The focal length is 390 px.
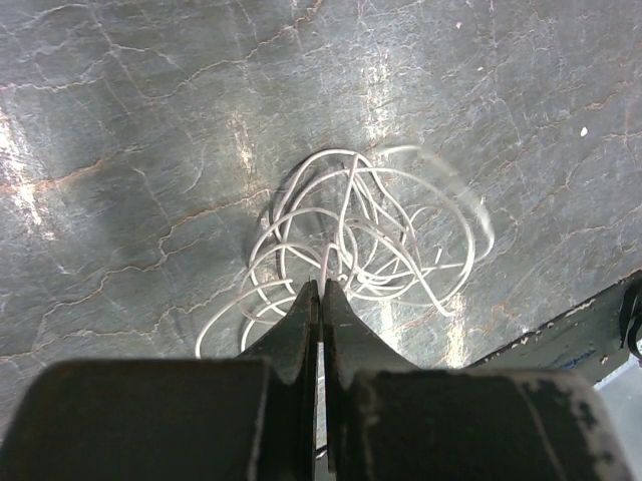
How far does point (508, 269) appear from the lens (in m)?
0.266

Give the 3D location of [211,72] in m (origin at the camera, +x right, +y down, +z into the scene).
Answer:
(-0.042, -0.061, 0.140)

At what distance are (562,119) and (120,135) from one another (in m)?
0.250

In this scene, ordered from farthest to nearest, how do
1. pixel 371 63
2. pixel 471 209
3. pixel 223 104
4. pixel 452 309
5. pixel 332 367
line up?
pixel 452 309 → pixel 471 209 → pixel 371 63 → pixel 223 104 → pixel 332 367

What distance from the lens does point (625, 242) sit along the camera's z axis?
13.43 inches

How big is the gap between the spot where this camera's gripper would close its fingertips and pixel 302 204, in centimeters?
4.5

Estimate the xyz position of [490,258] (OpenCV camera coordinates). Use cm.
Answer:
(10.5, 1.1, 25.3)

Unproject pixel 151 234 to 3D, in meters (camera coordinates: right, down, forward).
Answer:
(-0.066, -0.002, 0.148)

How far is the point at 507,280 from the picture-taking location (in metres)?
0.270

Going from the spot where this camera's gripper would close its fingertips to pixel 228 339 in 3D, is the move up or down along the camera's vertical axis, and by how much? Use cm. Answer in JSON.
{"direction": "down", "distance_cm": 2.5}

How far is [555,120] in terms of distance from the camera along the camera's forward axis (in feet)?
0.797

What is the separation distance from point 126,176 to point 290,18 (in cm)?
8.4

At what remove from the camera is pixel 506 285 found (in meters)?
0.272

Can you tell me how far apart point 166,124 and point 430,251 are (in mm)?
152

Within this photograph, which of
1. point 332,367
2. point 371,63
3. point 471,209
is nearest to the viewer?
point 332,367

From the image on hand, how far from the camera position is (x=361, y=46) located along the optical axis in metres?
0.165

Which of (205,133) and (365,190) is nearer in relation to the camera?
(205,133)

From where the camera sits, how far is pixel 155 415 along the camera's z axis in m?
0.031

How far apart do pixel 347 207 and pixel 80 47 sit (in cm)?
11.7

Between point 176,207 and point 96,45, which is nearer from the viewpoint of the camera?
point 96,45

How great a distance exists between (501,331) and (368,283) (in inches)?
5.52

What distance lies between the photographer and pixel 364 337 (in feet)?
0.305

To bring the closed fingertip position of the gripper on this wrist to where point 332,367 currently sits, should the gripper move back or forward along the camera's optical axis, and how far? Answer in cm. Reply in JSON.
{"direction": "back", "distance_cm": 7.4}

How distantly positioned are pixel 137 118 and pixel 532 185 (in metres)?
0.229

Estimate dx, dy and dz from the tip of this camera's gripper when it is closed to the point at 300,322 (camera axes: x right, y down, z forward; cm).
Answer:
(-0.5, 0.2, -4.6)

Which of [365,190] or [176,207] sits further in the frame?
[365,190]

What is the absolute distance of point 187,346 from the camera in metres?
0.169
